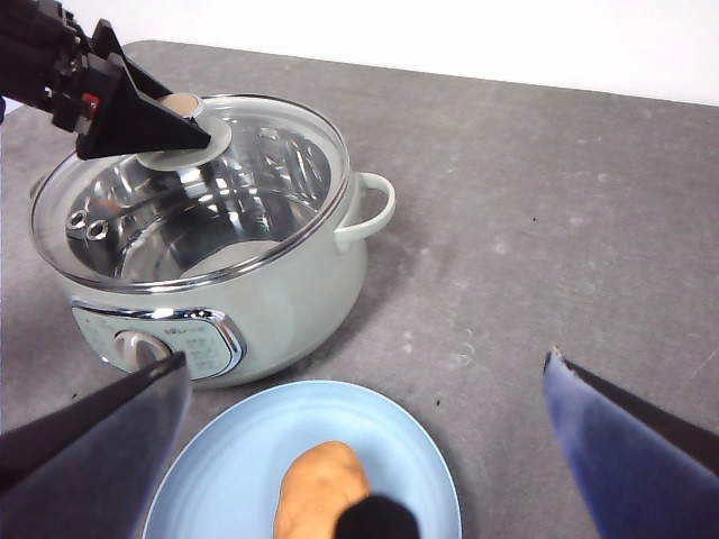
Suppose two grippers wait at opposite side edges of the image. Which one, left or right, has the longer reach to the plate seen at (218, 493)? Right
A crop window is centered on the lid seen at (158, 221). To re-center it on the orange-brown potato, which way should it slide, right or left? Right
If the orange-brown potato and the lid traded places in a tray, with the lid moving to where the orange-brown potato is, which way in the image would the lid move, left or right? Right
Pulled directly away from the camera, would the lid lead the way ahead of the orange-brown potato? Yes
